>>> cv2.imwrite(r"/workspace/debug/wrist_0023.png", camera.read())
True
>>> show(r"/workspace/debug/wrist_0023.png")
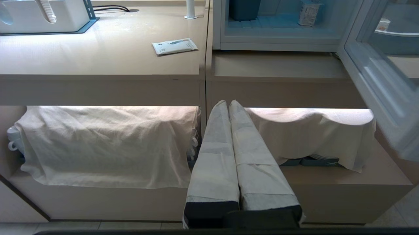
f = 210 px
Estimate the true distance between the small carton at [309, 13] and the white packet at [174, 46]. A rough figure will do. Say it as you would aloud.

Forty centimetres.

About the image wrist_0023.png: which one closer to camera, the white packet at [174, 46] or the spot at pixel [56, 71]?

The spot at pixel [56, 71].

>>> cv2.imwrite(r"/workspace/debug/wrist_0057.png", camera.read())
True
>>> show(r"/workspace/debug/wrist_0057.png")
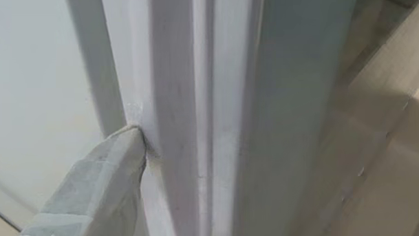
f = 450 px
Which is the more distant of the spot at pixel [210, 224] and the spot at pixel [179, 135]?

The spot at pixel [210, 224].

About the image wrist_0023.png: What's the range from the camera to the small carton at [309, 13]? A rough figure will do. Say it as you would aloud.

Sixty-one centimetres.

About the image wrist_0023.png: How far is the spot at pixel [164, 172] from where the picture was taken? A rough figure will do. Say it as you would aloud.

Eighty-five centimetres.

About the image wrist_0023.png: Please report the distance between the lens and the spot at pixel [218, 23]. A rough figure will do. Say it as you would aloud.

Fifty-five centimetres.

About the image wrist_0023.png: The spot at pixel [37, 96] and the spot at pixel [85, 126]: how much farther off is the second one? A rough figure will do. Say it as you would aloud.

Twenty-eight centimetres.

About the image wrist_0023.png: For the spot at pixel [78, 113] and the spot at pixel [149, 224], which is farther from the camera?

The spot at pixel [149, 224].

